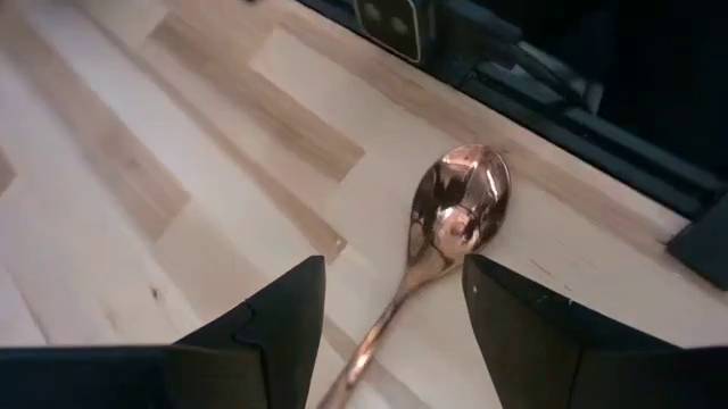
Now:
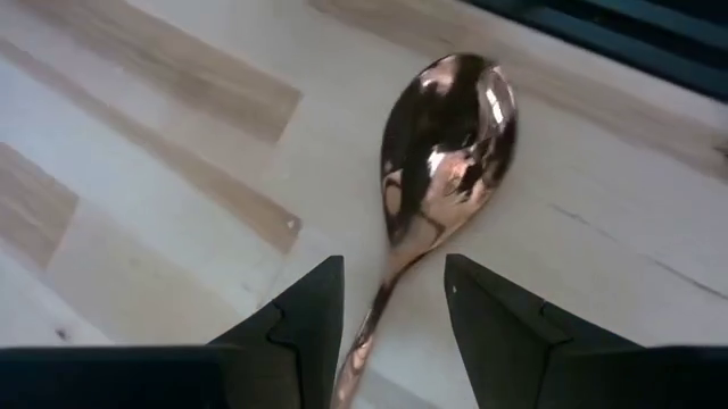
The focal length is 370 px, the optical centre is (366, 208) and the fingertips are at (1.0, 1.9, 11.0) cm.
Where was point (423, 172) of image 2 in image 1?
[438, 218]
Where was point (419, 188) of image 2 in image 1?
[434, 227]
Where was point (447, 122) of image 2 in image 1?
[459, 187]
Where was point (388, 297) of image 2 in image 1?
[399, 306]
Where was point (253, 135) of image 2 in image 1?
[324, 175]
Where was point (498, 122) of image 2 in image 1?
[495, 193]
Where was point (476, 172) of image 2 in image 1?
[475, 223]
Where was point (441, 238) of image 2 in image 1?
[448, 268]
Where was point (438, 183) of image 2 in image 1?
[447, 226]
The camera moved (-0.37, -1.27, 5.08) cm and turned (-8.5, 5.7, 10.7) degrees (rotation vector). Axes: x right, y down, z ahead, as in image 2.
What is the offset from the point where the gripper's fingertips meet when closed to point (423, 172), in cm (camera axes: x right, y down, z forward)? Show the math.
In image 1: (438, 218)
Lens distortion: small
Corrected for the turn = (438, 218) rotated by (8.5, -5.7, -10.7) degrees = (397, 153)
Parallax in x = 397 - 423 = -26 px
Pixels from centre = 397 - 366 = 31 px
Depth = (focal length · move right - pixels from centre · move ahead) / parallax = (370 · (-0.37) - 31 · 5.08) / (-26) = (-136.9 - 157.48) / (-26) = -294.38 / (-26) = 11.3 cm
Right of the camera = (x - centre x) · depth / focal length = (423 - 366) · 11.3 / 370 = 1.7 cm
Down from the camera = (y - centre y) · depth / focal length = (172 - 208) · 11.3 / 370 = -1.1 cm
From the fingertips = (right, down, depth) - fingertips = (1.7, -1.1, 11.3) - (1.0, 1.9, 11.0) = (0.7, -3.0, 0.3) cm
If I closed now, would that point be between the fingertips? no
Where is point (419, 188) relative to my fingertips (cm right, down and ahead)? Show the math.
In image 1: (434, 227)
Lens distortion: small
Corrected for the turn = (434, 227) rotated by (8.5, -5.7, -10.7) degrees = (394, 163)
Parallax in x = 394 - 419 = -25 px
Pixels from centre = 394 - 366 = 28 px
Depth = (focal length · move right - pixels from centre · move ahead) / parallax = (370 · (-0.37) - 28 · 5.08) / (-25) = (-136.9 - 142.24) / (-25) = -279.14 / (-25) = 11.2 cm
Right of the camera = (x - centre x) · depth / focal length = (419 - 366) · 11.2 / 370 = 1.6 cm
Down from the camera = (y - centre y) · depth / focal length = (188 - 208) · 11.2 / 370 = -0.6 cm
From the fingertips = (right, down, depth) - fingertips = (1.6, -0.6, 11.2) - (1.0, 1.9, 11.0) = (0.6, -2.5, 0.2) cm
If I closed now, would that point be between the fingertips? no
